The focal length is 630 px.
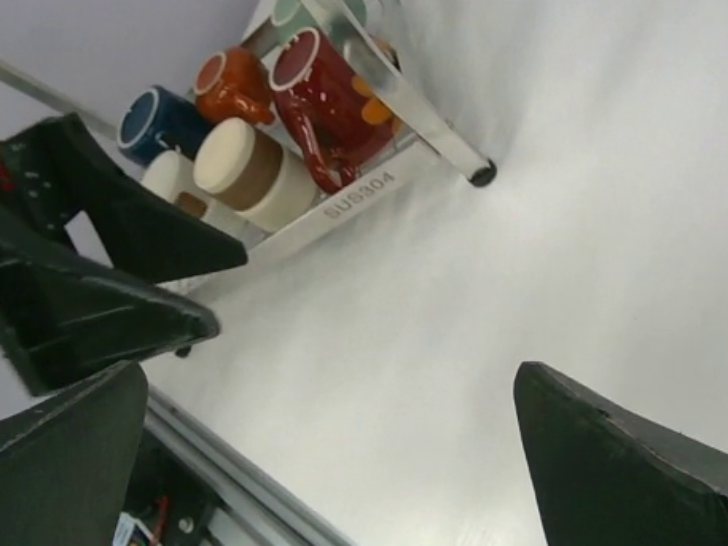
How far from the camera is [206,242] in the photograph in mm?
342

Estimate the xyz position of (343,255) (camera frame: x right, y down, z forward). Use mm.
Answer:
(-19, -16, 567)

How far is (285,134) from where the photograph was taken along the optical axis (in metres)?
0.627

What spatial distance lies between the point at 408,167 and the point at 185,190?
205 mm

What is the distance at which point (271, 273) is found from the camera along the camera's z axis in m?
0.627

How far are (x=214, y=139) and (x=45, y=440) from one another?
1.459 ft

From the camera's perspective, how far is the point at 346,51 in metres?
0.385

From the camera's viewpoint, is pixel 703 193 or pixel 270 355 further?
pixel 270 355

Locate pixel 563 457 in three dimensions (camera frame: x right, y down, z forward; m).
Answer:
(0.038, 0.035, 0.119)

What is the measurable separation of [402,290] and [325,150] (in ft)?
0.414

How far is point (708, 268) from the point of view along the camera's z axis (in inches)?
14.17

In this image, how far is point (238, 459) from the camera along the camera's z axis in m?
0.563

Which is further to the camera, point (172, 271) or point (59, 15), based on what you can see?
point (59, 15)

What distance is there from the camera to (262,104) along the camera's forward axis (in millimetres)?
615

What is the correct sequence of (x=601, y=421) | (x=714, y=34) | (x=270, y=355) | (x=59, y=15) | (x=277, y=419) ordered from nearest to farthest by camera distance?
(x=601, y=421)
(x=714, y=34)
(x=277, y=419)
(x=270, y=355)
(x=59, y=15)

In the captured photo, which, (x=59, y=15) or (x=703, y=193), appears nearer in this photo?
(x=703, y=193)

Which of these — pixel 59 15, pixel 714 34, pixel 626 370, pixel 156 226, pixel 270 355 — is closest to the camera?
pixel 156 226

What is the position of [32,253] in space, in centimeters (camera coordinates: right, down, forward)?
(-13.5, -0.8, 24.9)

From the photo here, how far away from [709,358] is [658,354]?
1.04 inches

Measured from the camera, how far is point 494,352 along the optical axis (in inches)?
16.94

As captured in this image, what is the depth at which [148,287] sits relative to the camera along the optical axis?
0.883 feet

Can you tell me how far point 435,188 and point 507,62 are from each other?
0.119m

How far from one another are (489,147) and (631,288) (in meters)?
0.172
